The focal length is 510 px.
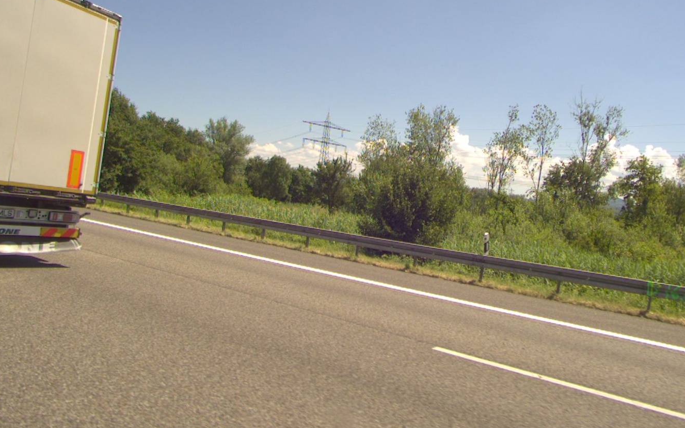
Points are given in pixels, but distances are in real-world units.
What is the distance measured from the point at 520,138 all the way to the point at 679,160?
43.1 ft

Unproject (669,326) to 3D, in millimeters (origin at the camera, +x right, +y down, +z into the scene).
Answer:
(6578, 2187, 9761)

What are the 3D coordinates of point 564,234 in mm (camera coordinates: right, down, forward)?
(12352, 1093, 27447)

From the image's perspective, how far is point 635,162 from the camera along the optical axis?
41166 mm

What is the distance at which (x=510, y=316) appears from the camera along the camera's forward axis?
29.0ft

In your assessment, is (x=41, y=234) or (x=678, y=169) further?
(x=678, y=169)

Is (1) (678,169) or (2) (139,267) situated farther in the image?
(1) (678,169)

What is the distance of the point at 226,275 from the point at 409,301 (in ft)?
11.4

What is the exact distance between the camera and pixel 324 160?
57.3 m

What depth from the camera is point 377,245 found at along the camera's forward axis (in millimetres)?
14850

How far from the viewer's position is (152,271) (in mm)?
9148

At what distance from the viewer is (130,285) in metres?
7.72

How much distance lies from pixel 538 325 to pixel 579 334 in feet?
2.13

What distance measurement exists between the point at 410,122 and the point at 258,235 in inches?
1129

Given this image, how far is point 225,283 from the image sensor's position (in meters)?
8.88

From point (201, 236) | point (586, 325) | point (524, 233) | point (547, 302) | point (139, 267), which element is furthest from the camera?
point (524, 233)

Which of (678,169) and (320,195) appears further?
(320,195)

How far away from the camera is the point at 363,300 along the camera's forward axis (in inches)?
343

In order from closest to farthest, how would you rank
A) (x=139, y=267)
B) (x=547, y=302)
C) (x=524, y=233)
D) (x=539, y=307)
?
(x=139, y=267)
(x=539, y=307)
(x=547, y=302)
(x=524, y=233)

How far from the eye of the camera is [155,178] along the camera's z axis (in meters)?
56.7

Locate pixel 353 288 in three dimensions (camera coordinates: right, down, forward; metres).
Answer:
(0.23, 1.40, 10.03)

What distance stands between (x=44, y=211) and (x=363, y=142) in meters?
39.0

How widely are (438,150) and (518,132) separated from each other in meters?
8.14
